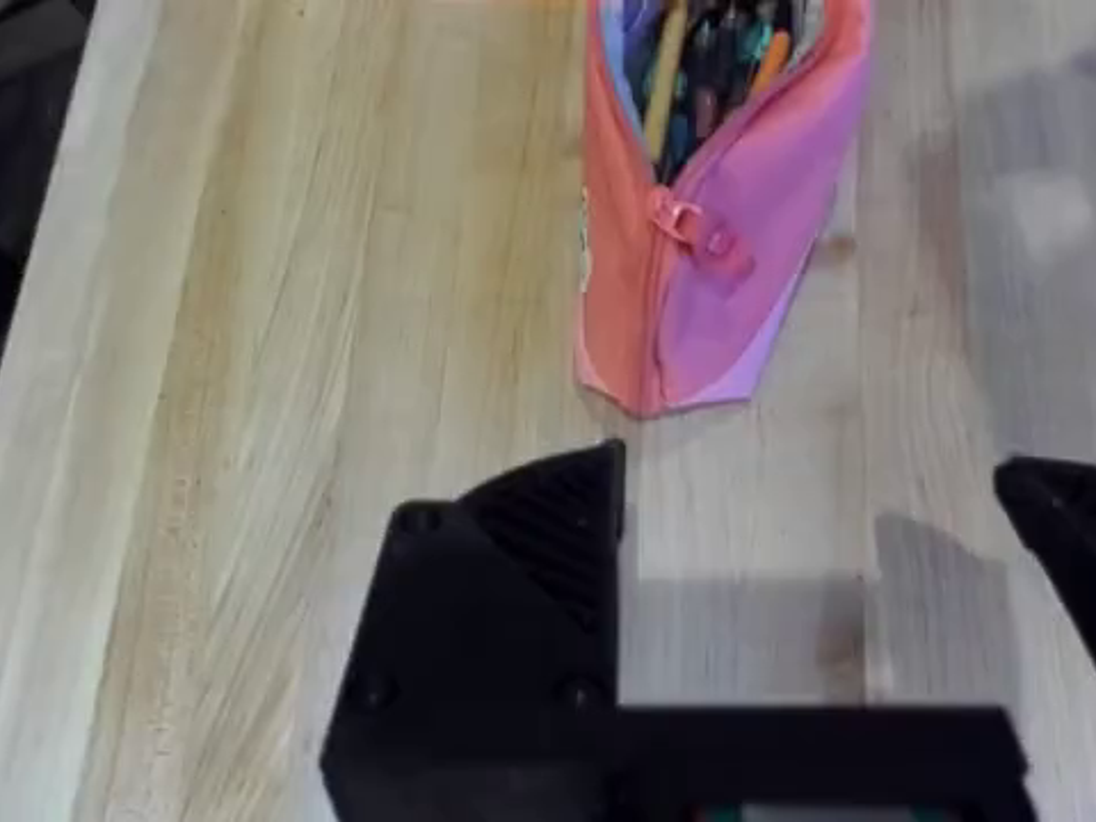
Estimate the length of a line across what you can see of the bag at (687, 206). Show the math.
Real size ≈ 10.2 cm
Opposite edges: (583, 203), (827, 211)
Size in pixels = √((827 − 583)² + (211 − 203)²) = 244 px
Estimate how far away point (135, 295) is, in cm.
40.6
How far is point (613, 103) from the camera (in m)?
0.30
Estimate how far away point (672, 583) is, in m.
0.34
